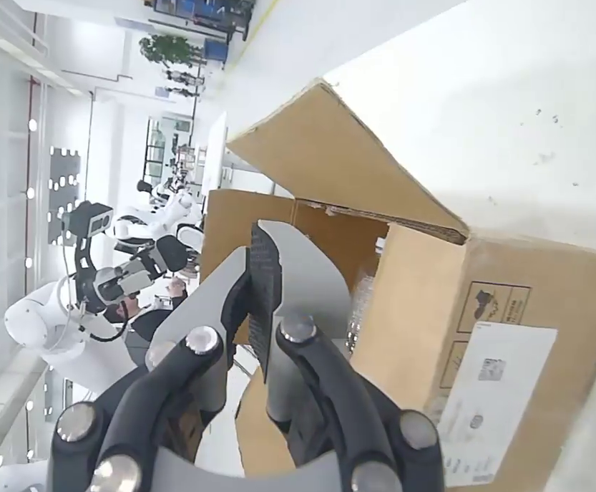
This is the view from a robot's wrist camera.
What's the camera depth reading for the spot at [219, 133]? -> ~7.3 ft
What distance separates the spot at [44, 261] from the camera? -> ~20.8 ft
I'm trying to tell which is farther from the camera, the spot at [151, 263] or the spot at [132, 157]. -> the spot at [132, 157]
